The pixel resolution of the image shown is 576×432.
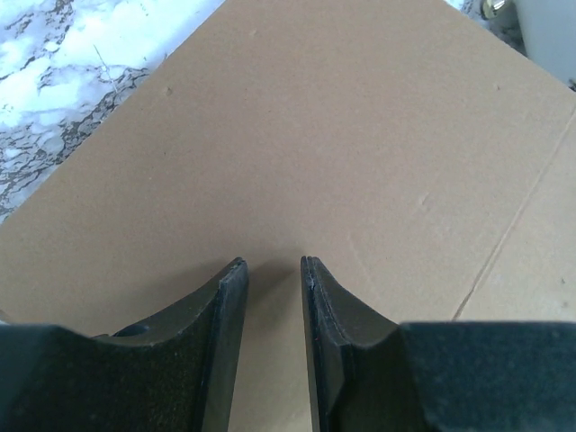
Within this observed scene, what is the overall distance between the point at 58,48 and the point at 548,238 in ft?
0.953

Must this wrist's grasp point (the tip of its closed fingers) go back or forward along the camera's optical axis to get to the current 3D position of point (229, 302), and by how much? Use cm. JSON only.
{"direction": "back", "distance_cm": 4.8}

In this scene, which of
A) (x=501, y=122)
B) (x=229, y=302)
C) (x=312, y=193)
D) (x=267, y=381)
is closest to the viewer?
(x=229, y=302)

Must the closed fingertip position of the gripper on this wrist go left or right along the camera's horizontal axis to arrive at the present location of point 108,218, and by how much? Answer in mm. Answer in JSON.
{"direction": "left", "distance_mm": 78}

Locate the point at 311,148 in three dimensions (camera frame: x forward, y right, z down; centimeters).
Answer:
(18.8, 1.1, -3.8)

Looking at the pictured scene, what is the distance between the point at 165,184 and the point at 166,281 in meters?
0.046

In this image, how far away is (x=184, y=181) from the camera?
174mm

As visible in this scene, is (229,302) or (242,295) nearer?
(229,302)

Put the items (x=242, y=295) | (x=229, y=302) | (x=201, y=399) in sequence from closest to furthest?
(x=201, y=399), (x=229, y=302), (x=242, y=295)

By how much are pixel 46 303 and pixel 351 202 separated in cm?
14.8

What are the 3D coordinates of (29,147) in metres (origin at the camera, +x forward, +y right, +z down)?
(0.187, -0.140, -0.039)

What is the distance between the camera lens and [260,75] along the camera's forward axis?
190mm

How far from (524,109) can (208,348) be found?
22.6cm

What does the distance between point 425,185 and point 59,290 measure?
18.5 cm

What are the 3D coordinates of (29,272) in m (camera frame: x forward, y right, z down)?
(0.151, -0.114, 0.022)

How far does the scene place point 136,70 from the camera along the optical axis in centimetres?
21.2

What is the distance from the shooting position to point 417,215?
0.187 meters

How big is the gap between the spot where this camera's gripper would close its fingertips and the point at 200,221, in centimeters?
4.7

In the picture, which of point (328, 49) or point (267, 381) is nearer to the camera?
point (267, 381)

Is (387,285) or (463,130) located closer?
(387,285)

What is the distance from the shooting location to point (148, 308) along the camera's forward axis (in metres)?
0.158

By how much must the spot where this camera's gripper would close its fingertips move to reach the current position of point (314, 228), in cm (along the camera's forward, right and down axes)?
(3.0, 1.9, -1.5)

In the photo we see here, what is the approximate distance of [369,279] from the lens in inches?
6.89

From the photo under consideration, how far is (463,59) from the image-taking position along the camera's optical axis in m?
0.212

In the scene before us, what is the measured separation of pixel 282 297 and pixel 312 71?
0.124m

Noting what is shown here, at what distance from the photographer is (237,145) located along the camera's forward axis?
182 mm

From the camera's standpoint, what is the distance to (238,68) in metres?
0.188
